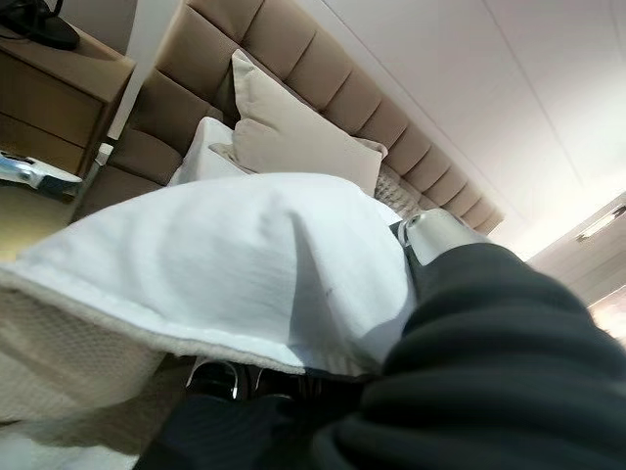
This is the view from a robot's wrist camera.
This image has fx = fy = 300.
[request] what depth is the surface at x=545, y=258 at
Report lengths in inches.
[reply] 89.7 in
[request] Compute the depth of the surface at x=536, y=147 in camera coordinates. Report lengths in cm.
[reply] 166.4 cm
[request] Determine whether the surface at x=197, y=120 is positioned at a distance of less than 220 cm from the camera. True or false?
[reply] true
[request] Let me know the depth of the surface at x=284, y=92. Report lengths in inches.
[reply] 40.8 in
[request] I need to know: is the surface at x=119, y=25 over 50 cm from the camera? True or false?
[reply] true
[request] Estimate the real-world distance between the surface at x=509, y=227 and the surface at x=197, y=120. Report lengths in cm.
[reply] 206.4 cm
